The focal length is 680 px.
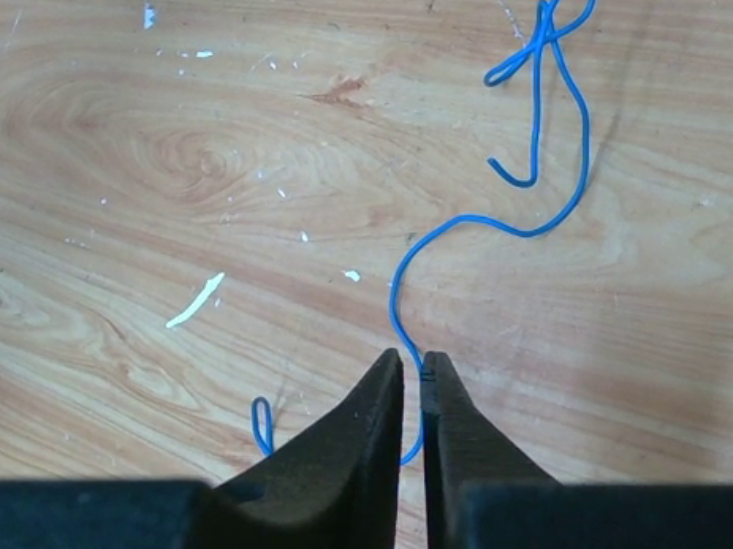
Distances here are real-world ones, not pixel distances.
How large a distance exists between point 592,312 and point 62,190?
0.816 feet

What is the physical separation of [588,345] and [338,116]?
0.13 m

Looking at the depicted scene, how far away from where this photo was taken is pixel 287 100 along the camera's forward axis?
0.27 m

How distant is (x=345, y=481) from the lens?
3.11 inches

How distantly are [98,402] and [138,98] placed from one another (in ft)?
0.44

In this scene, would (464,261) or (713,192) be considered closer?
(713,192)

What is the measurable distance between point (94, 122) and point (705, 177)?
10.42 inches

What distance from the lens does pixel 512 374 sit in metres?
0.21

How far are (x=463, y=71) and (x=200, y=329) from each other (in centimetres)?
14.2

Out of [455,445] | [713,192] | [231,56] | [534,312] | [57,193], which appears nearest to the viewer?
[455,445]

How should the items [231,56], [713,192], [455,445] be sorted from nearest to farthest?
[455,445]
[713,192]
[231,56]

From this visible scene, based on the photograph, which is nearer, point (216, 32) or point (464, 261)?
point (464, 261)

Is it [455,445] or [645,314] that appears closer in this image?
[455,445]

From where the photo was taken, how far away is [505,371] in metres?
0.21

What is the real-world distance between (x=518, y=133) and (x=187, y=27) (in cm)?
16.4

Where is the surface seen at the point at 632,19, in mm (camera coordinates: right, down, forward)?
(86, -82, 211)

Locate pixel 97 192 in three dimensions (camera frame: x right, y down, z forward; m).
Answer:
(-0.118, -0.037, 0.318)

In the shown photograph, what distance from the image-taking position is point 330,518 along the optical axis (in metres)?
0.07

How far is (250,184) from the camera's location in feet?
0.91

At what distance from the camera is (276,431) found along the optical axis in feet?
0.83

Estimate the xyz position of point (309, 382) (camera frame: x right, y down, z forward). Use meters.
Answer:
(-0.020, 0.039, 0.249)

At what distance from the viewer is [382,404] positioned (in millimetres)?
113

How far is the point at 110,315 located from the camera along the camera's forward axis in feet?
0.99
